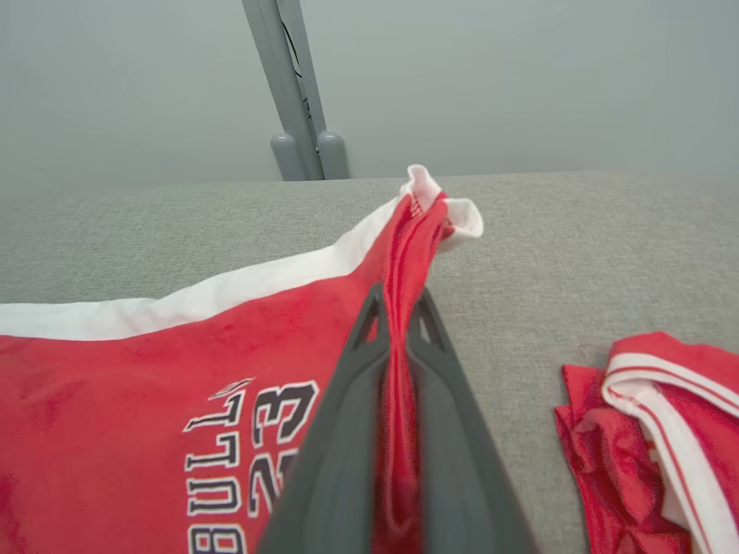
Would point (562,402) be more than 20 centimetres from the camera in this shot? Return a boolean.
False

